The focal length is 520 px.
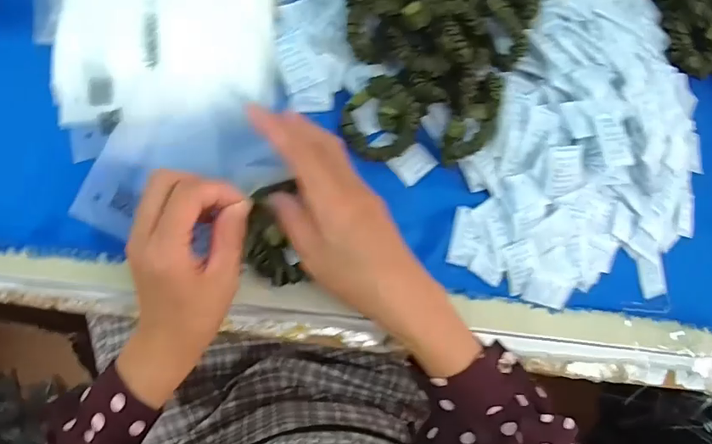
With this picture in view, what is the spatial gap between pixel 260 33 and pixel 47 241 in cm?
24.5

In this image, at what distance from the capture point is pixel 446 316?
352 mm

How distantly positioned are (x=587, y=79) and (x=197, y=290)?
0.363m

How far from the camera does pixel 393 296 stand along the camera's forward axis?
1.105 feet

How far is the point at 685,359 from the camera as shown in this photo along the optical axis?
481 millimetres

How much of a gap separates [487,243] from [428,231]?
2.04 inches

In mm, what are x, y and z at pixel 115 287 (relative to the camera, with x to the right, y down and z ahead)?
(-190, 48, 379)

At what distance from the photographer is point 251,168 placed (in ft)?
1.208

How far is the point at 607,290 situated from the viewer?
47.3cm

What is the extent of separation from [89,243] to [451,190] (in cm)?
30.1

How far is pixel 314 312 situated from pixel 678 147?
396 millimetres

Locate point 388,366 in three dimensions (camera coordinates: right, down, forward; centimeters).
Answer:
(3.5, 14.6, 51.9)

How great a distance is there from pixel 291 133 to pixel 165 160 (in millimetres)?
95

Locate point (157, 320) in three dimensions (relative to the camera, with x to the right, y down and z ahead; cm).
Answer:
(-13.0, 6.3, 32.1)

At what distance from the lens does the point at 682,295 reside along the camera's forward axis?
0.490 m

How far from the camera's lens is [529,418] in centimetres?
34.4

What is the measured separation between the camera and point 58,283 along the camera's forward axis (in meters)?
0.367

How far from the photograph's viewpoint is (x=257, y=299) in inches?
15.74
